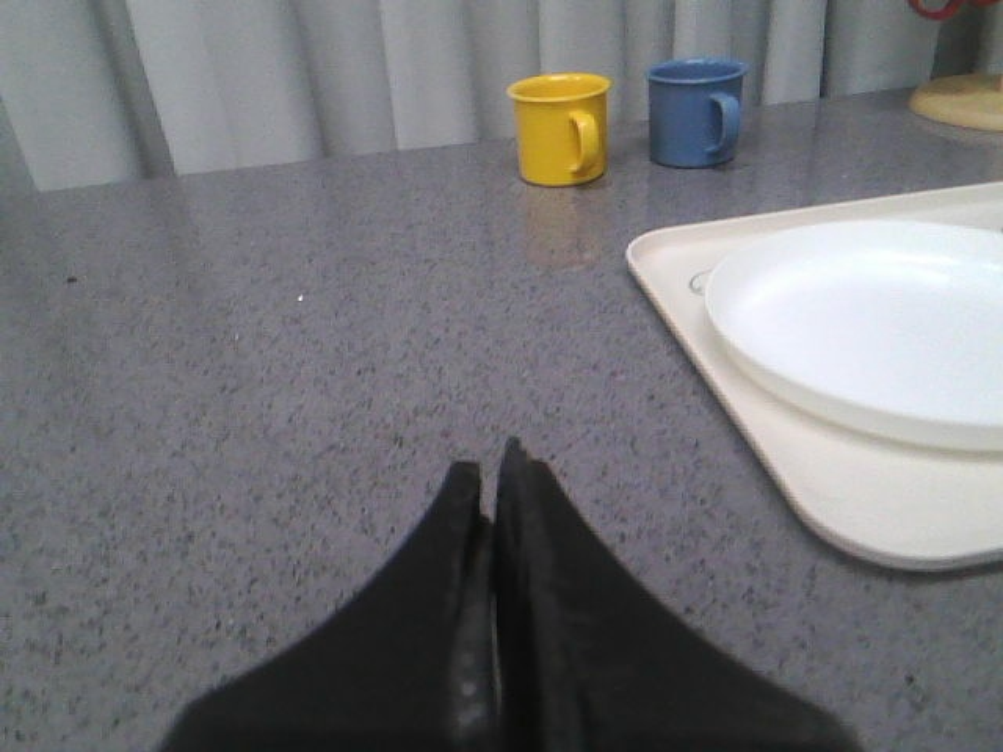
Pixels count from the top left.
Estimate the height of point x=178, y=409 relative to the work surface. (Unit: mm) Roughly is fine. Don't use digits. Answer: zero millimetres
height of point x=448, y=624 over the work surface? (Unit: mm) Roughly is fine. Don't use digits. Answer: one hundred thirty-eight millimetres
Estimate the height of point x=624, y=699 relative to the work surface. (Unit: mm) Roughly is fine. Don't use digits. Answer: one hundred forty-two millimetres
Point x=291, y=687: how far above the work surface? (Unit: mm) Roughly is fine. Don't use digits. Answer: one hundred forty-five millimetres
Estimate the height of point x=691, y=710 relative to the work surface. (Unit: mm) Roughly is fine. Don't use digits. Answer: one hundred forty-three millimetres
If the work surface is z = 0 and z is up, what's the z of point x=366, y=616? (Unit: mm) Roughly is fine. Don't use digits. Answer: one hundred thirty-eight millimetres
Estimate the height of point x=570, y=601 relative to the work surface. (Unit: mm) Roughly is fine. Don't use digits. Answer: one hundred thirty-five millimetres
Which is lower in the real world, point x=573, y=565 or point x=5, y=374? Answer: point x=5, y=374
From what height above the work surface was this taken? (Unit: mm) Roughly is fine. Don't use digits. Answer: one hundred ninety-seven millimetres
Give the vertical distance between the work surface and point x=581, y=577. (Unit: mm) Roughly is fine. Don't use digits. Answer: one hundred thirty-three millimetres
